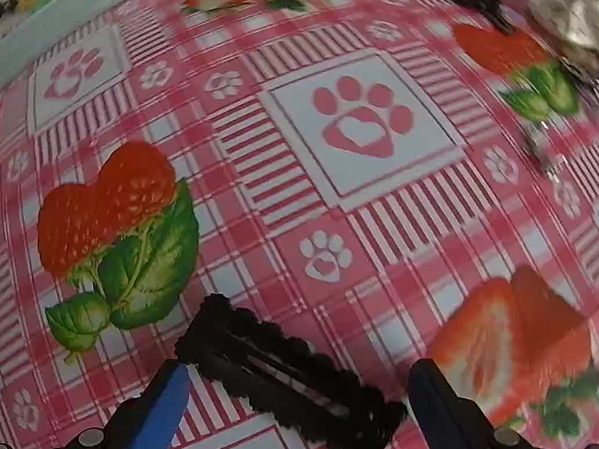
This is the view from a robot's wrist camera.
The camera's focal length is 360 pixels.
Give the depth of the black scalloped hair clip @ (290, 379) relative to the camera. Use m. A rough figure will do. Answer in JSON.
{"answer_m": 0.12}

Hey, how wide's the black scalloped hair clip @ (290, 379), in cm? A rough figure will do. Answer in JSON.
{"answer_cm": 3}

